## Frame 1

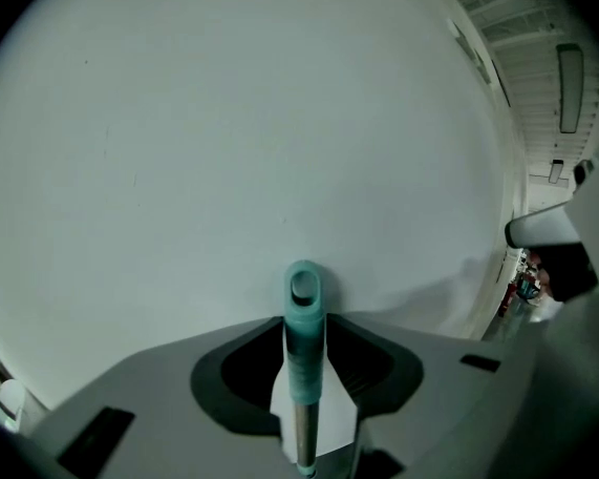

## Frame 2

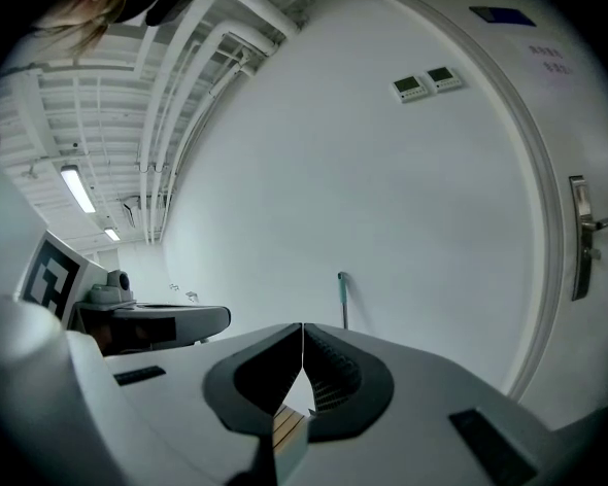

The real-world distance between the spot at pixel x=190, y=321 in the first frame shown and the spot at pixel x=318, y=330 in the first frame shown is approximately seventy-seven millimetres.
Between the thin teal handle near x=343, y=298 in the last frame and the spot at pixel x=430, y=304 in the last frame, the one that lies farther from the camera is the thin teal handle near x=343, y=298 in the last frame.
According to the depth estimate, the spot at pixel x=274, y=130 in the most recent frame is six hundred twenty-two millimetres from the camera.
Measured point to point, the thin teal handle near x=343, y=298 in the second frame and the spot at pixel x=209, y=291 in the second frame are one thousand three hundred eighty-nine millimetres apart.
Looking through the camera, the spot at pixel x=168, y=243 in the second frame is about two thousand six hundred forty-eight millimetres away.
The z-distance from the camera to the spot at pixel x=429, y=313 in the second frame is three hundred fifty-seven millimetres.
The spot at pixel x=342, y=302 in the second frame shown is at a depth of five hundred five millimetres.
